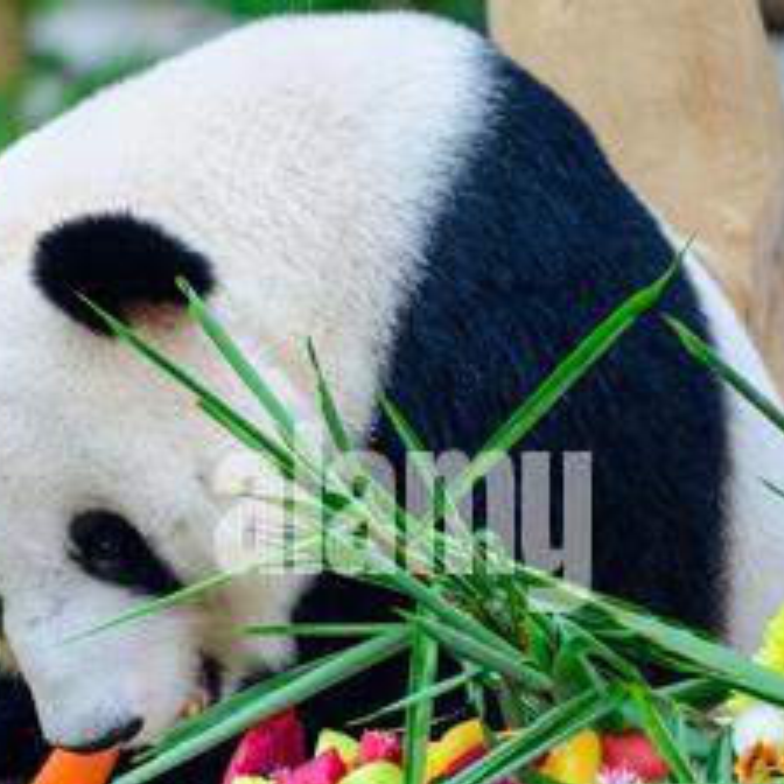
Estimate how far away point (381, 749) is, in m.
3.254
